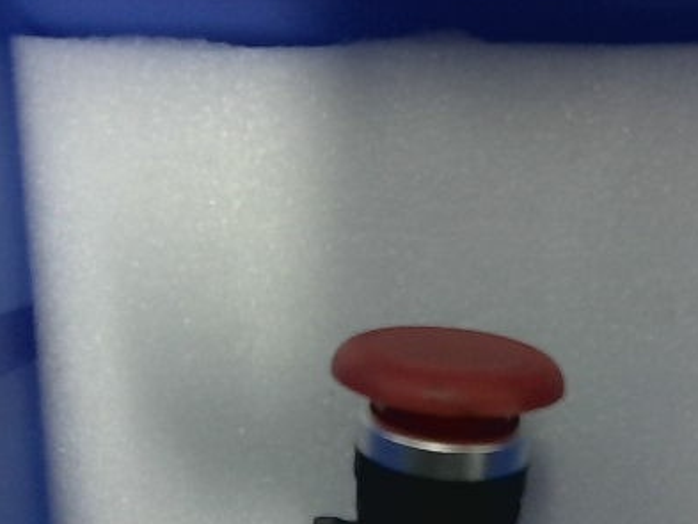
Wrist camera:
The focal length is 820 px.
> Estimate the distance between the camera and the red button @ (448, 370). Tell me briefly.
14.0 cm, roughly.
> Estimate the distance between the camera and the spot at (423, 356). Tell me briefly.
14.5 cm, roughly.
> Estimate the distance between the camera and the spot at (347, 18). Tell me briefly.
16.0 cm, roughly.
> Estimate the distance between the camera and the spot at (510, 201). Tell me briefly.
16.6 cm, roughly.
